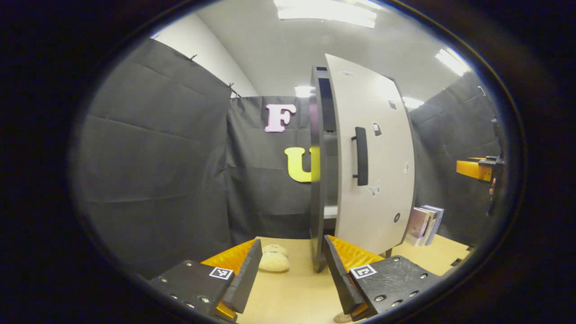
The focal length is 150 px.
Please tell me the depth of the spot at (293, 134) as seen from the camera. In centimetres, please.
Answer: ~125.3 cm
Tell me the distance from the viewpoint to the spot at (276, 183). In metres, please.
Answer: ~1.113 m
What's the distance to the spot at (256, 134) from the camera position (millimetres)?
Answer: ~1211 mm
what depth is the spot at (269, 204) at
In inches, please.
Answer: ~42.7 in
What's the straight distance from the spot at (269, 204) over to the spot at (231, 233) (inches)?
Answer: ~18.6 in
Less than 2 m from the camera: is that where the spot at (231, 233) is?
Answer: yes
